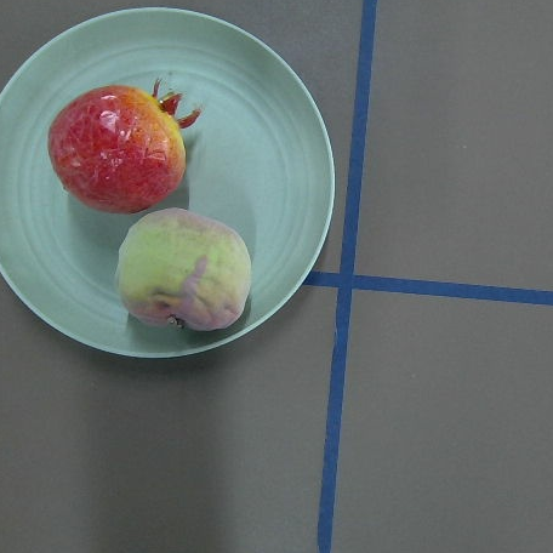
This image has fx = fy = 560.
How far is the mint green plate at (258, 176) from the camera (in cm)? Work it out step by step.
Physical size: about 23.0 cm
Edge pixels: (154, 7), (154, 357)
Size in the image = 357 - 7 = 350 px
Depth = focal length * physical size / size in the image = 560 * 23.0 / 350 = 36.8 cm
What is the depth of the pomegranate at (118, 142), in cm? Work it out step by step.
Physical size: about 7.4 cm
Edge pixels: (101, 210), (133, 88)
Size in the image = sqrt((133 - 101)^2 + (210 - 88)^2) = 126 px
Depth = focal length * physical size / size in the image = 560 * 7.4 / 126 = 32.9 cm
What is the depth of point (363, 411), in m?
0.388
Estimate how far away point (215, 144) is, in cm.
38.8
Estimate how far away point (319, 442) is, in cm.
38.4
